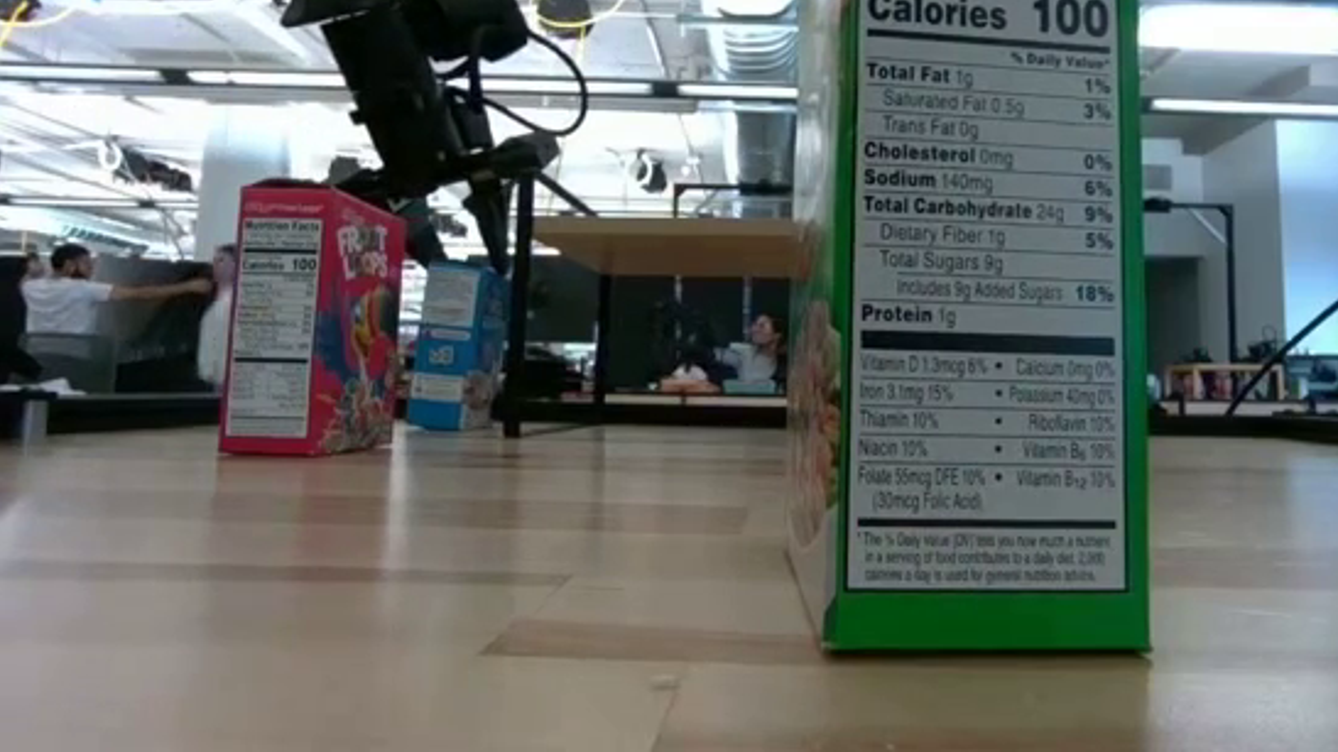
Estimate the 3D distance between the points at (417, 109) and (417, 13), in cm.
7.5
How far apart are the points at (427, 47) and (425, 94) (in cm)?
5.0
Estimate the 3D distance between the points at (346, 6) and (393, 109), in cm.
6.7
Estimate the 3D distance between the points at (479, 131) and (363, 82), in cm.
10.2
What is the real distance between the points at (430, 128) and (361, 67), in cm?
5.5
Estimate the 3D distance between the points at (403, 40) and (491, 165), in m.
0.099
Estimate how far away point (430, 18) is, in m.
0.558
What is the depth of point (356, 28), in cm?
51.9
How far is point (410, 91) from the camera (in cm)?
54.2
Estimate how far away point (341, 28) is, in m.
0.519
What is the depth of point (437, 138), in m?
0.559
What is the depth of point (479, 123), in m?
0.627
